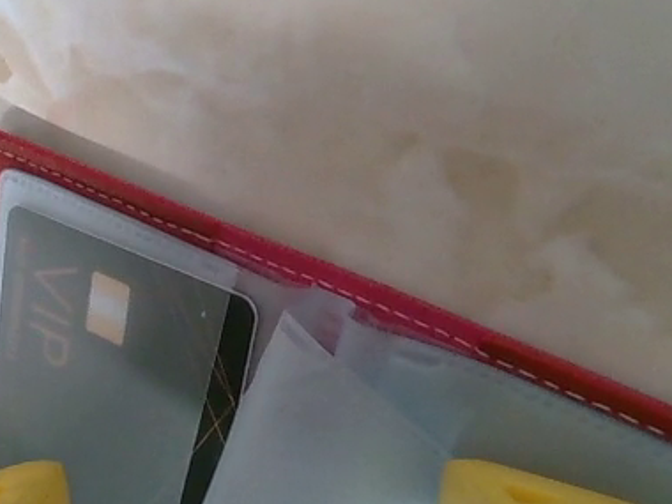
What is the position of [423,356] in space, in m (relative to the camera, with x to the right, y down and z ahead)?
(0.012, 0.014, 0.098)

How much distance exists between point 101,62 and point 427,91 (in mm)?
58

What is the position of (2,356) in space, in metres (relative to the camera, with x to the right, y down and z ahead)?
(-0.068, 0.021, 0.135)

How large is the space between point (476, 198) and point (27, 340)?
3.54 inches

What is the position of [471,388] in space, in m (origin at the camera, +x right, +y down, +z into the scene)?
(0.018, 0.018, 0.096)

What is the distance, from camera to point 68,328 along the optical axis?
0.12 m

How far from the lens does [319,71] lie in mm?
99

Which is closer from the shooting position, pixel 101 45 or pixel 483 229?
pixel 483 229

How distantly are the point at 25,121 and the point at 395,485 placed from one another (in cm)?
9.2

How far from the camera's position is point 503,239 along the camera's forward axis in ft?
0.31

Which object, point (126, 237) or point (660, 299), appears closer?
point (660, 299)

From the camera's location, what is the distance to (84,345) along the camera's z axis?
0.12 m

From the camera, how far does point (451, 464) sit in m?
0.09

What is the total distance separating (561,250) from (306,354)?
3.8 centimetres

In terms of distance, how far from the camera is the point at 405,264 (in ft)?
0.33

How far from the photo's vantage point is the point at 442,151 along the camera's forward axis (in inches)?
3.71

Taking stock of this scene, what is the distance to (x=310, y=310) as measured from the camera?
4.07 inches

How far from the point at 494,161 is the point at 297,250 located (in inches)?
1.25

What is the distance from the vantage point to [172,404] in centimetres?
11.6

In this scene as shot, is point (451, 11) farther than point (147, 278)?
No

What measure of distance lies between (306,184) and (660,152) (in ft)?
0.15
